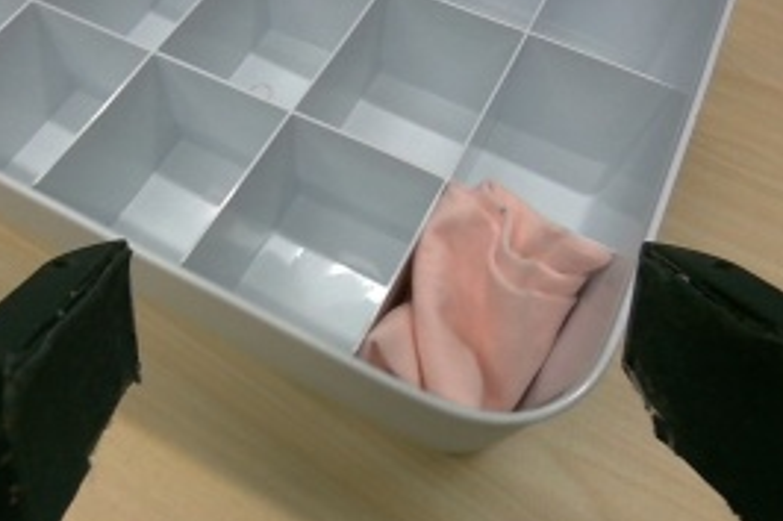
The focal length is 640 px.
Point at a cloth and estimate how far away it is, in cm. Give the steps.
Position in the image: (463, 339)
Edge pixels: (412, 260), (551, 342)
Apparent size = √((551 − 412)² + (342 − 260)²) = 161 px
Actual size ≈ 5.2 cm
Depth = focal length × actual size / apparent size = 640 × 5.2 / 161 = 20.7 cm
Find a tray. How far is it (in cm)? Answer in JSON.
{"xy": [390, 54], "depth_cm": 29.6}
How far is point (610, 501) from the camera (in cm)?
22.3
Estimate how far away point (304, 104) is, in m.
0.238
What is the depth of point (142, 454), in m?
0.230
